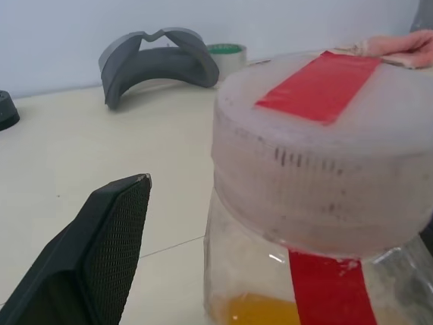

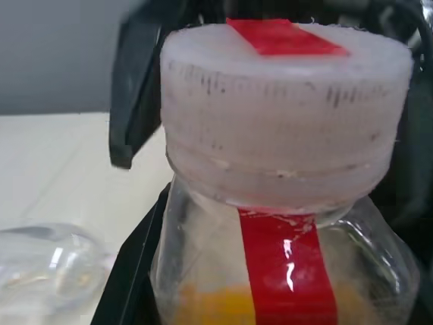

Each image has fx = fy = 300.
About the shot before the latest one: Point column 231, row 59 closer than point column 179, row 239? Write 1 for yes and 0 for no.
0
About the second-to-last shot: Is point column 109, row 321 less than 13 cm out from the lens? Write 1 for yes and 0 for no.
1
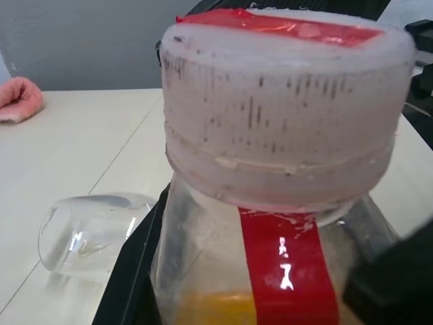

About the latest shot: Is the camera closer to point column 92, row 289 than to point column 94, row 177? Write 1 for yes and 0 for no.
1
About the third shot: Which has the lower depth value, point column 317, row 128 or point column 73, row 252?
point column 317, row 128
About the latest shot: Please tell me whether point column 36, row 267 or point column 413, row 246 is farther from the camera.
point column 36, row 267
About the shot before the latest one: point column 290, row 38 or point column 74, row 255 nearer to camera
point column 290, row 38
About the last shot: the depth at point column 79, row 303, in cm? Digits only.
22.7
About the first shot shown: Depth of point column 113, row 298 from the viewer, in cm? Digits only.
7.0
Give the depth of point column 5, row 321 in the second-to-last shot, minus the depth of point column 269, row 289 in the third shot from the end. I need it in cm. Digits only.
15.9
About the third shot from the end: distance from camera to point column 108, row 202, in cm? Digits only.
7.3
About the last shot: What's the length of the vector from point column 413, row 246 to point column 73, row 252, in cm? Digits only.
26.4
